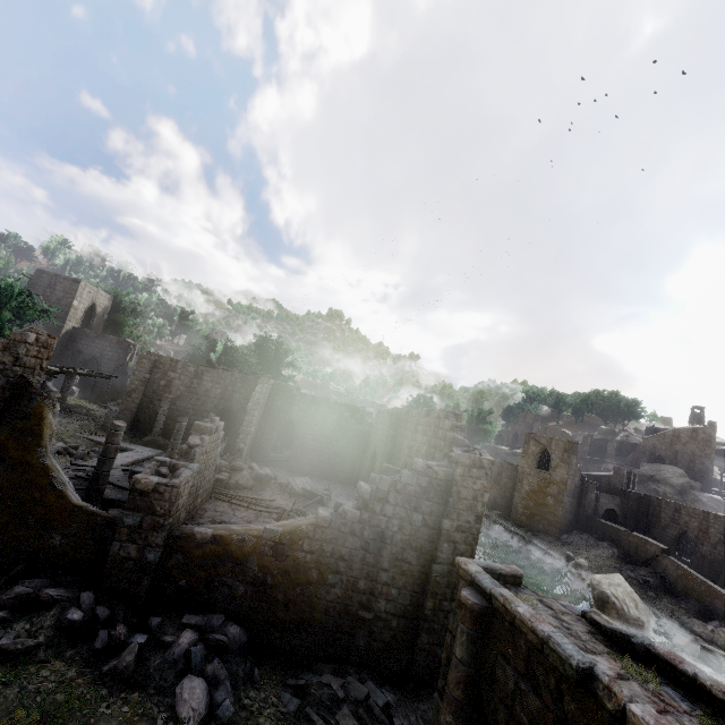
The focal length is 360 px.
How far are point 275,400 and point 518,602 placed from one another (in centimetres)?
2648

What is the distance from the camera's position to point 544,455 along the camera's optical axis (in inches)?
1988

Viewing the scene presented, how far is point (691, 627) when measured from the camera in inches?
1064

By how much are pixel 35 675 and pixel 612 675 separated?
451 inches

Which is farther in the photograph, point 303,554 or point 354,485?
point 354,485

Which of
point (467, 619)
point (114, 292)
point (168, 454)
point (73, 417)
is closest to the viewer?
point (467, 619)

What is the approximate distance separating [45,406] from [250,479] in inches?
519

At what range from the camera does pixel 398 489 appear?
12.2m

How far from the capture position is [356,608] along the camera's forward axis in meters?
11.6

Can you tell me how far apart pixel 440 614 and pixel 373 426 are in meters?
18.4

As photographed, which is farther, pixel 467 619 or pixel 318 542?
pixel 318 542

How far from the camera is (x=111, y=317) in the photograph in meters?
42.0

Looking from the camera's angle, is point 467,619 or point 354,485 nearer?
point 467,619

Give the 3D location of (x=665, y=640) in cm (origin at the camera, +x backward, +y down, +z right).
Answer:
(-2617, 2008, 2188)

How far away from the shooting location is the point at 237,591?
1115cm

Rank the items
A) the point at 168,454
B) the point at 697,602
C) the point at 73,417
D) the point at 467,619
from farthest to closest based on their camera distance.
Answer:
the point at 697,602 → the point at 73,417 → the point at 168,454 → the point at 467,619

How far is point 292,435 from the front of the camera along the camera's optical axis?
4028 cm

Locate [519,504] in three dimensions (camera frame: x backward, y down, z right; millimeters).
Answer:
(-46094, 18077, 19950)

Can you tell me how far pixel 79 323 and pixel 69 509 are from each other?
1319 inches

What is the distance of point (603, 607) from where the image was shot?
1033 inches

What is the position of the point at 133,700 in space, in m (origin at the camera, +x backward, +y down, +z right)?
(-8.18, 7.63, -5.18)

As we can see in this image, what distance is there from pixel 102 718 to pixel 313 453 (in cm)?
2355

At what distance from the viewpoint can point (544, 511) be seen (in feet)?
143
